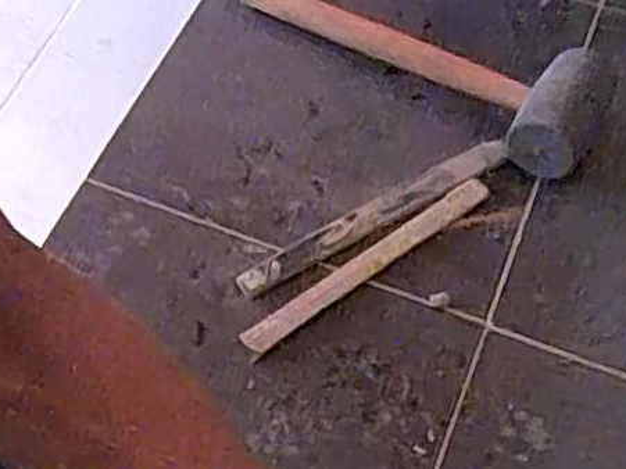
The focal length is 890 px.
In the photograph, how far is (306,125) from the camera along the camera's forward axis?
65.8cm

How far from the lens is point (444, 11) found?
0.802 m

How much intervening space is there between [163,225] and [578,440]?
30.4cm

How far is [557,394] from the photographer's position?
55.8cm

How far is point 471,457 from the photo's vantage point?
53.6 cm

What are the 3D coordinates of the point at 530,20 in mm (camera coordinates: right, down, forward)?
(191, -188, 788)

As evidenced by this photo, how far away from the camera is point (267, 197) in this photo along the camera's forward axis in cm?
62.9

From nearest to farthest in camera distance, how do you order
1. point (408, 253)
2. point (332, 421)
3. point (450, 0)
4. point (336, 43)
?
point (332, 421) → point (408, 253) → point (336, 43) → point (450, 0)

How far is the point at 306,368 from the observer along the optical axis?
1.840 feet

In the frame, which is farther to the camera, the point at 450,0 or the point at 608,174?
the point at 450,0

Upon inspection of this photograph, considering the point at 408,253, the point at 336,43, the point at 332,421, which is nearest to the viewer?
the point at 332,421

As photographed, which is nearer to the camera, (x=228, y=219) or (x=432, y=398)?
(x=432, y=398)

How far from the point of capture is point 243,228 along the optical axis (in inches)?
24.39

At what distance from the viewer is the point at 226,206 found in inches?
24.92

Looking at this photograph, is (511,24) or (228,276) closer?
(228,276)

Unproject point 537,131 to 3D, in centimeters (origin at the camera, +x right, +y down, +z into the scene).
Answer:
(15.8, -7.3, 63.2)

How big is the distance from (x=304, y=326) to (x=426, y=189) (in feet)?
0.434

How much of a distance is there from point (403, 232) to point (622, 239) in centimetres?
15.2

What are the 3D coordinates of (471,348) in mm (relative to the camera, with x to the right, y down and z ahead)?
(101, 73, 572)

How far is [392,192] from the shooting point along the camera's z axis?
0.622 m

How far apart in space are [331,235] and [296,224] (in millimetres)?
26

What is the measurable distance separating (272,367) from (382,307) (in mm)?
83

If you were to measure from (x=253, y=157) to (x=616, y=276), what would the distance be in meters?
0.266
